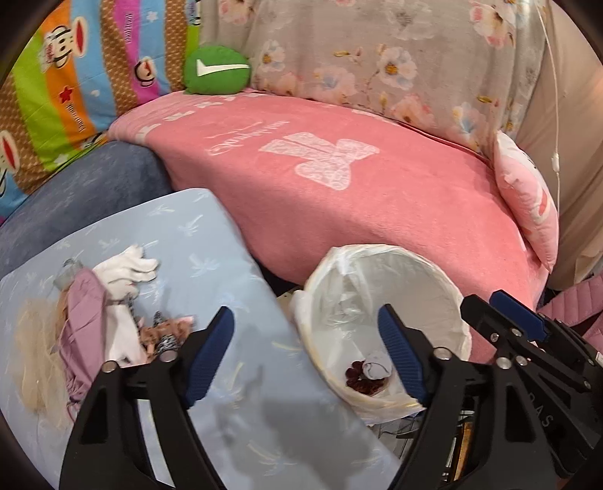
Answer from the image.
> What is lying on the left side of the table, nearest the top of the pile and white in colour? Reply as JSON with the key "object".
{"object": "glove"}
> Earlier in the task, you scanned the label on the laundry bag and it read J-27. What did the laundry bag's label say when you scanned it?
It said J-27.
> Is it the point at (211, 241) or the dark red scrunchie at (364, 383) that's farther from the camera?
The dark red scrunchie.
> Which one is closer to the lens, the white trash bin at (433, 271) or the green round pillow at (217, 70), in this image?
The white trash bin.
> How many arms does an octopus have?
An octopus has eight arms.
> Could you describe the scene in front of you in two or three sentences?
I see a table with a pale blue cover and a small pile of cloth items on it, next to a bin with a white liner. Behind them is a surface draped in a pink blanket, with floral and brightly striped fabrics at the back. My black and blue gripper parts show along the bottom and right.
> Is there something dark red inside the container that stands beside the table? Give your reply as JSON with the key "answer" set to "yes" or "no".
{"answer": "yes"}
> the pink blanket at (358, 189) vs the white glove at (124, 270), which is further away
The pink blanket.
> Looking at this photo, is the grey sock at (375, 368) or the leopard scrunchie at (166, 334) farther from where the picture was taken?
The grey sock.
